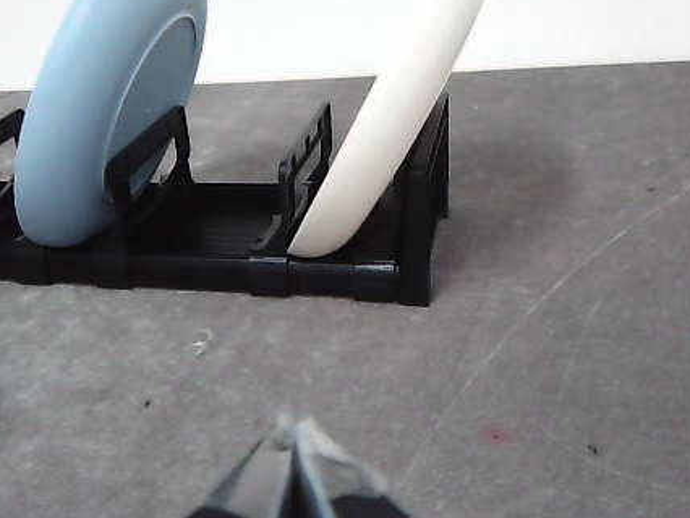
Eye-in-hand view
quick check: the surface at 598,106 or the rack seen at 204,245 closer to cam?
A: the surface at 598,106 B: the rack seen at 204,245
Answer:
B
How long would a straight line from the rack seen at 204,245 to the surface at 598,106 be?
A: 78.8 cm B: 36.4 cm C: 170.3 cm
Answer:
B
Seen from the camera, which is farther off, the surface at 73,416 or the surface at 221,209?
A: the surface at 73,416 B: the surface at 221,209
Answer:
B
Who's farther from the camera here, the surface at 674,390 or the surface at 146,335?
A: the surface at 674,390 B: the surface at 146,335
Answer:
B
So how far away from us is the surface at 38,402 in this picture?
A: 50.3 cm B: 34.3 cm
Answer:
B
